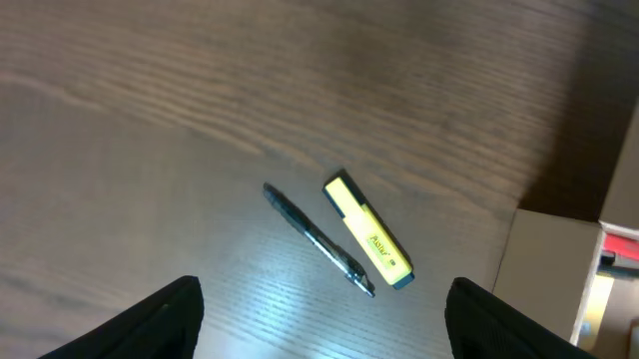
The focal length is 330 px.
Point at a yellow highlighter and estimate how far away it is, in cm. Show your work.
Pixel: (342, 192)
Edge pixels: (331, 176), (405, 284)
Apparent size = sqrt((405 - 331)^2 + (284 - 176)^2) = 131 px
Actual size: about 11.8 cm
Distance from the camera = focal length * actual size / apparent size = 330 * 11.8 / 131 = 29.7 cm
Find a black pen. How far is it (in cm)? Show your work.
Pixel: (283, 204)
Edge pixels: (264, 185), (372, 290)
Apparent size = sqrt((372 - 264)^2 + (290 - 185)^2) = 151 px
Actual size: about 14.3 cm
Distance from the camera = focal length * actual size / apparent size = 330 * 14.3 / 151 = 31.3 cm
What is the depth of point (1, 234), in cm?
32.4
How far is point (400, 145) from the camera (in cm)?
30.1
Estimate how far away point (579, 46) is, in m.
0.29
